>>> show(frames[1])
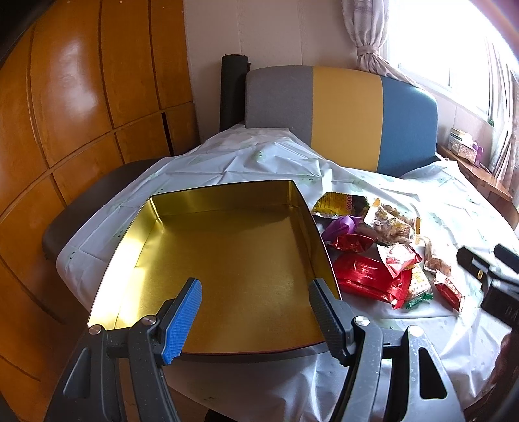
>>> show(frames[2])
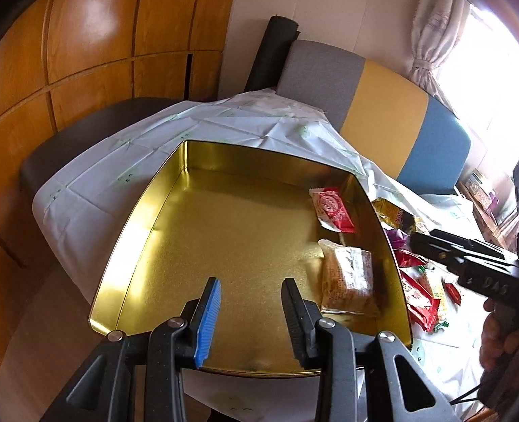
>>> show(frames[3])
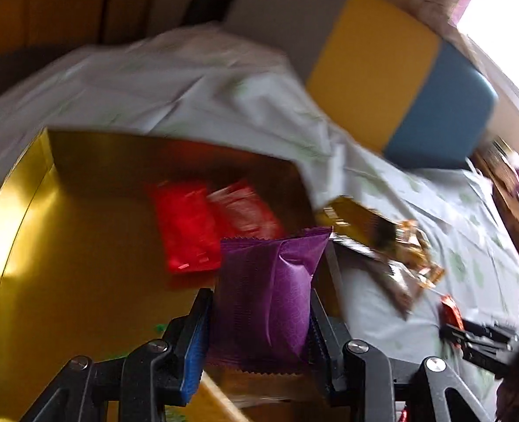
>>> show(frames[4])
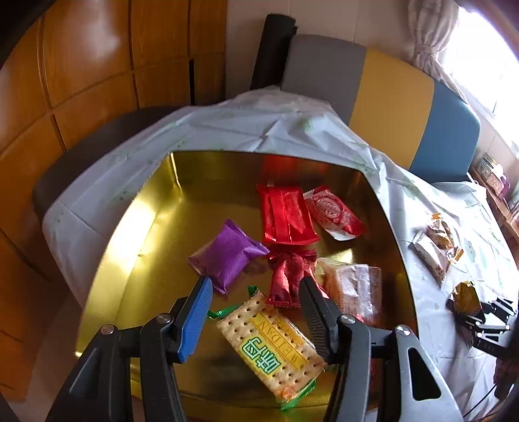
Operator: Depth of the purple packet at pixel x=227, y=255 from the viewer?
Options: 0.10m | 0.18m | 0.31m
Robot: 0.18m
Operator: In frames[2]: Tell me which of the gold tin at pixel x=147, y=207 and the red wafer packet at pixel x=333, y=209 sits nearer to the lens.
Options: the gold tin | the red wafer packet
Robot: the gold tin
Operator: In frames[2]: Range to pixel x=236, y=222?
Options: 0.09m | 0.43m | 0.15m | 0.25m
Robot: 0.25m
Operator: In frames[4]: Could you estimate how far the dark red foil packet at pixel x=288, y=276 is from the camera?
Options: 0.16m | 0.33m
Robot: 0.16m
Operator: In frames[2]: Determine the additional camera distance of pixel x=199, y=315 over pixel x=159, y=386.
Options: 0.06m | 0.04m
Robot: 0.04m
